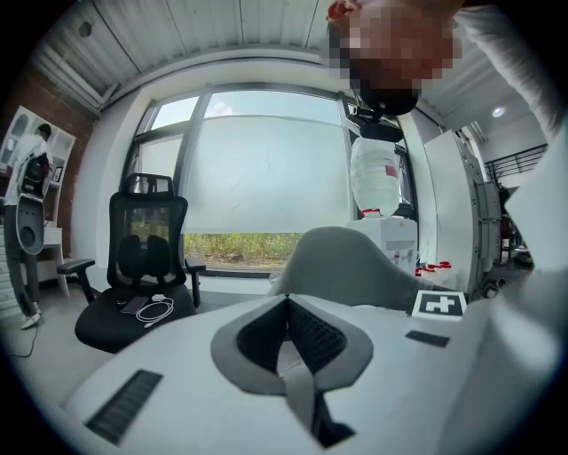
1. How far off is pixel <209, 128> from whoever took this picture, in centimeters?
112.9
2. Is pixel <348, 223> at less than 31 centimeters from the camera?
no
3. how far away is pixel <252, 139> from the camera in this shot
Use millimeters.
1165
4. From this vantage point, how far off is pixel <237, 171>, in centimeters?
114.8
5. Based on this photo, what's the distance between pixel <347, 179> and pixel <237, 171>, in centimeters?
107.6
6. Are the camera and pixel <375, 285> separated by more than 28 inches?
no
